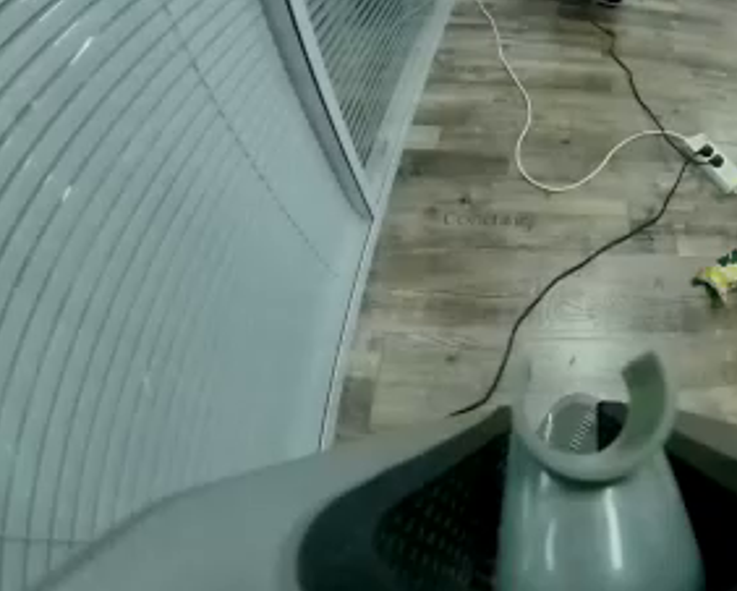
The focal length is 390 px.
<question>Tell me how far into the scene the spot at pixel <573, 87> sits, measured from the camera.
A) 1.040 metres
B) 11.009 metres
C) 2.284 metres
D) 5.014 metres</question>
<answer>A)</answer>
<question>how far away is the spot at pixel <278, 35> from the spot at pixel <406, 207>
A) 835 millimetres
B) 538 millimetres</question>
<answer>B)</answer>
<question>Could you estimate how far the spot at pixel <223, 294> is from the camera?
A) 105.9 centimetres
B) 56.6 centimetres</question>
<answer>B)</answer>
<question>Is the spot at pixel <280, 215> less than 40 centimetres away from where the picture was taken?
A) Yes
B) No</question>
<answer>B)</answer>
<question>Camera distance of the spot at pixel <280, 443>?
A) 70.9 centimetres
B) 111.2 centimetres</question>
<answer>A)</answer>
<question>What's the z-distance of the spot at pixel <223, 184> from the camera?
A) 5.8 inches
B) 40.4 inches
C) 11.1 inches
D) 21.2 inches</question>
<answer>D)</answer>
